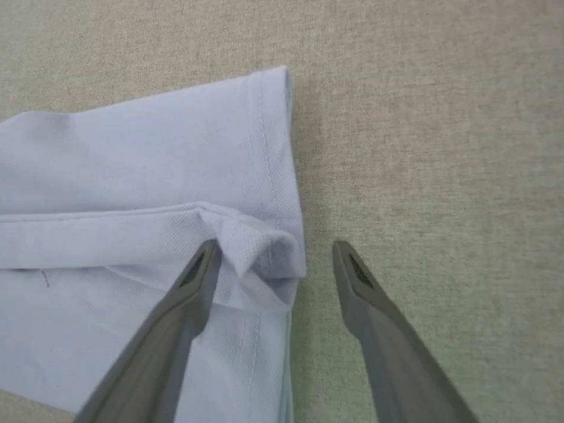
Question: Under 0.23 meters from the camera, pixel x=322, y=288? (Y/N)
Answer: Y

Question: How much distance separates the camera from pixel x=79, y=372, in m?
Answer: 0.147

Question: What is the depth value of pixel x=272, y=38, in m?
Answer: 0.153

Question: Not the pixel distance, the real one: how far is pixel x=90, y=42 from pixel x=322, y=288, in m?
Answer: 0.213

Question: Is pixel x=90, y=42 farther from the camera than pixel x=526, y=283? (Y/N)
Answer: Y

